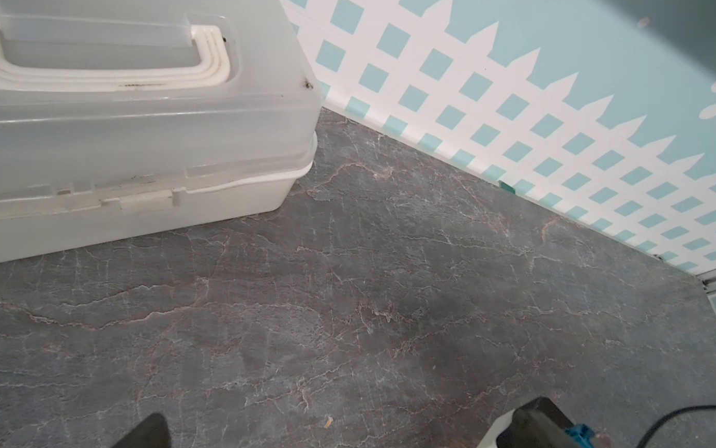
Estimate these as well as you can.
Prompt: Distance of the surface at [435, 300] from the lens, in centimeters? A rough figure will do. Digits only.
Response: 38

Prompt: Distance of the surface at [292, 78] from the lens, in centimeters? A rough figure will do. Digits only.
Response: 24

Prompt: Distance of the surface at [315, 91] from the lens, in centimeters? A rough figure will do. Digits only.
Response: 24

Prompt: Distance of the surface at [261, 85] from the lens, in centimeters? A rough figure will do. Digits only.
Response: 22

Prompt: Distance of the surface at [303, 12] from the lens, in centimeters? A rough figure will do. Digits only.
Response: 39

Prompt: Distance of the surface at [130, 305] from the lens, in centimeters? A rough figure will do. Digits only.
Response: 25

